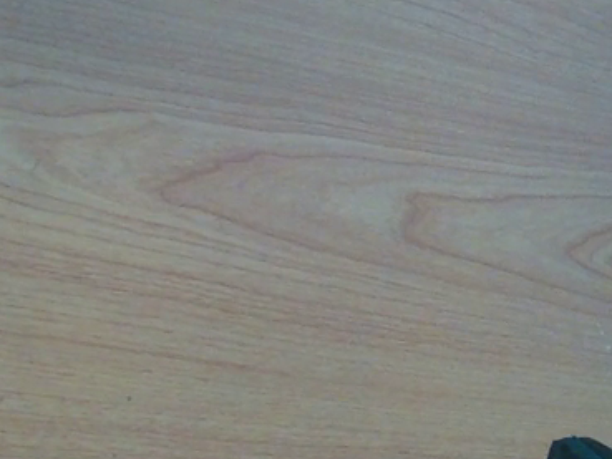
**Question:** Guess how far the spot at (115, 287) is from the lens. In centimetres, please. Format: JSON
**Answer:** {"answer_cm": 22.9}

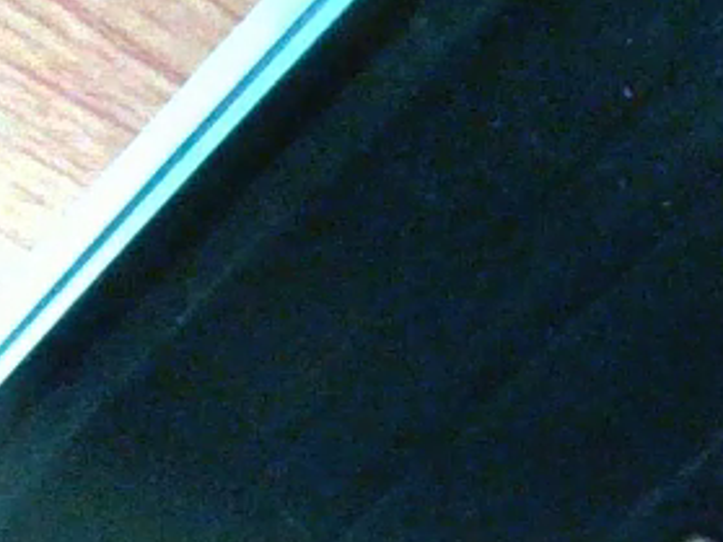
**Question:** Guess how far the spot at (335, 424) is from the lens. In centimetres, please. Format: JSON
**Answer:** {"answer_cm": 11.1}

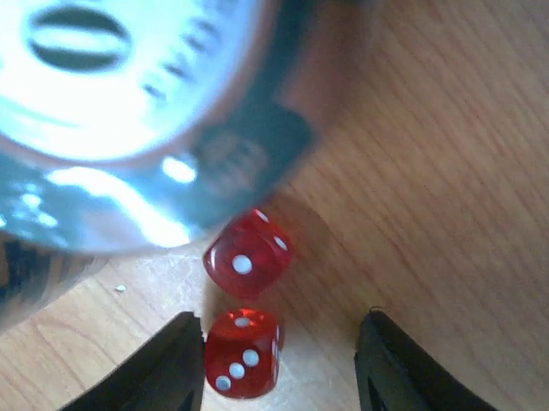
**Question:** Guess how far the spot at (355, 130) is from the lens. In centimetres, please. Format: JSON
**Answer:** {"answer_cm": 8.9}

